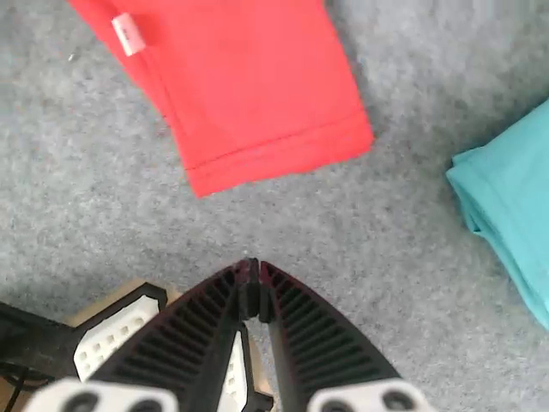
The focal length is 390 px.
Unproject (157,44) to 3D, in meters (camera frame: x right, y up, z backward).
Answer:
(-0.058, 0.075, -0.179)

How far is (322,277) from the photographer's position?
23.9 centimetres

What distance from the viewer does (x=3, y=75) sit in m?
0.192

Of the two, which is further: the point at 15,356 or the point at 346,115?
the point at 15,356

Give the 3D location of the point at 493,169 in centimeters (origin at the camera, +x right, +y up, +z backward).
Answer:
(10.5, 1.8, -19.4)

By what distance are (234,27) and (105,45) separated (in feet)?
0.216

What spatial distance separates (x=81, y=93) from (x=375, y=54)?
15.0 cm

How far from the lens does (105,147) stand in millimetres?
207

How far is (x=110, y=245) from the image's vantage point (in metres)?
0.227

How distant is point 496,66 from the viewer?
19.9 centimetres

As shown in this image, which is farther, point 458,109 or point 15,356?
point 15,356

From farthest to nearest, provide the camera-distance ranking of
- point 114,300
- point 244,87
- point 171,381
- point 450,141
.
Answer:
1. point 114,300
2. point 450,141
3. point 244,87
4. point 171,381

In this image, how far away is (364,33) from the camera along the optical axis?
7.56 inches

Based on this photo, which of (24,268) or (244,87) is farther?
(24,268)

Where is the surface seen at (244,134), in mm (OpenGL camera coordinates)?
(-19, 36, -194)

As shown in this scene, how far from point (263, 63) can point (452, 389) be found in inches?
9.99

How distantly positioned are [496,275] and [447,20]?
6.08 inches

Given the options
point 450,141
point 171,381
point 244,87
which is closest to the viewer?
point 171,381

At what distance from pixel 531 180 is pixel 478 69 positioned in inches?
2.49

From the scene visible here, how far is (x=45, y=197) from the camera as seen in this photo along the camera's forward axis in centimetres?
21.6

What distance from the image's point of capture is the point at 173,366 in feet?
0.276

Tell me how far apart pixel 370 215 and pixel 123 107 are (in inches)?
5.77

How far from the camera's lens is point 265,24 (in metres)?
0.178
